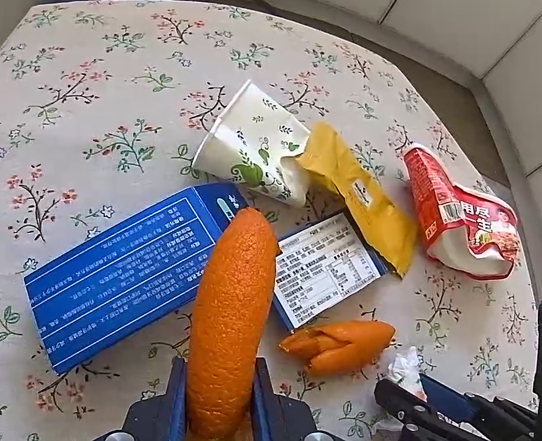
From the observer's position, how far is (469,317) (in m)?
0.31

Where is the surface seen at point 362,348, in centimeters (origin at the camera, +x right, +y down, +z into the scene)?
(6.2, 8.2, 23.2)

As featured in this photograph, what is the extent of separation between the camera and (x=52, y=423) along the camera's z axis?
165mm

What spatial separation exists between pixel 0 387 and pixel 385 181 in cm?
33.9

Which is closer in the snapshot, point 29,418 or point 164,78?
point 29,418

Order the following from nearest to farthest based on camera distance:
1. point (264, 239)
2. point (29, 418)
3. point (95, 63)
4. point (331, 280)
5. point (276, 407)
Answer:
point (276, 407)
point (264, 239)
point (29, 418)
point (331, 280)
point (95, 63)

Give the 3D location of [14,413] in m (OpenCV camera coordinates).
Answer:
(-0.146, 0.107, 0.158)

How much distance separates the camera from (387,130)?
1.223 feet

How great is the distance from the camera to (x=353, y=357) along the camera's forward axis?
0.752ft

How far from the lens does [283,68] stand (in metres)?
0.35

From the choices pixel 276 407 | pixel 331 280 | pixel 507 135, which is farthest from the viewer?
pixel 507 135

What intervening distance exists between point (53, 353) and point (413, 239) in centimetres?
28.5

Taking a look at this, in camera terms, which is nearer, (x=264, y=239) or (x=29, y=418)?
(x=264, y=239)

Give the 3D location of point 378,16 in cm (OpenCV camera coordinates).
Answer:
(30.8, -56.9, 90.6)

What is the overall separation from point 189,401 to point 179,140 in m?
0.22

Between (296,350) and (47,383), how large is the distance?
0.15 meters

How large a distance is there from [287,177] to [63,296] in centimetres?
16.5

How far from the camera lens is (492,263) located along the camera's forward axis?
285 mm

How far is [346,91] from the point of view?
1.229 feet

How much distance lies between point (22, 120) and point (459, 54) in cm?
115.9

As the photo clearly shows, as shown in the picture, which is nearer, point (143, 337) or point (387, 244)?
point (143, 337)

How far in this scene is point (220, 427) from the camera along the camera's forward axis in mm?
88

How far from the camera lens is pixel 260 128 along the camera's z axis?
0.870ft
